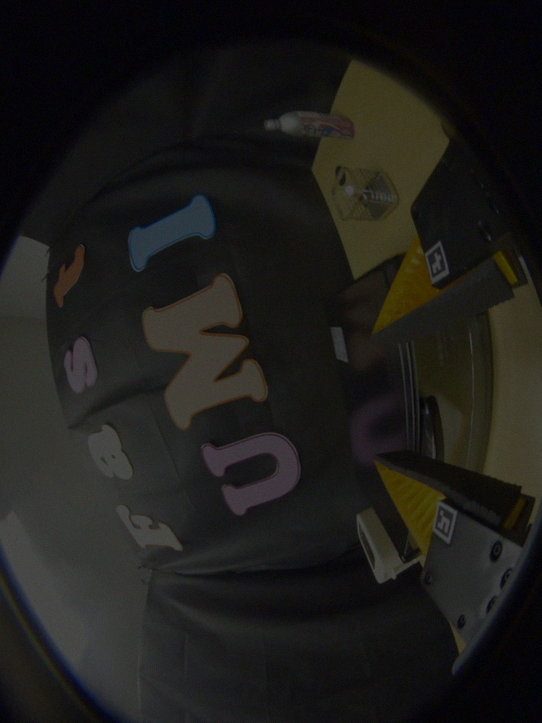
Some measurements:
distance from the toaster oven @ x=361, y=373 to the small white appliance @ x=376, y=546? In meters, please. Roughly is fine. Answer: Approximately 0.46 m.
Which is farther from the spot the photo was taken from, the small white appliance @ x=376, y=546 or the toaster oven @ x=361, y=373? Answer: The small white appliance.
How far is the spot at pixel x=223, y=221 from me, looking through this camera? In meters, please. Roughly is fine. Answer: Approximately 0.59 m.
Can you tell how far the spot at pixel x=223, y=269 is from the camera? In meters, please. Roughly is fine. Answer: Approximately 0.61 m.
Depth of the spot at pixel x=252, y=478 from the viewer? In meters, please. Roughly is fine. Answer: Approximately 0.71 m.
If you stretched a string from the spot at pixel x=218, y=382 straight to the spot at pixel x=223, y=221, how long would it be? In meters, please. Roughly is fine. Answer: Approximately 0.45 m.
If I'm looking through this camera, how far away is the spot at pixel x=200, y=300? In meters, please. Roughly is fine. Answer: Approximately 0.61 m.
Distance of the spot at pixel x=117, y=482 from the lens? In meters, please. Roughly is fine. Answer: Approximately 0.70 m.
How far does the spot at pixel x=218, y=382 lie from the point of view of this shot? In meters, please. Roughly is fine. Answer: Approximately 0.64 m.
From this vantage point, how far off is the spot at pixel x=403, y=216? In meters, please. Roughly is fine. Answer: Approximately 0.31 m.
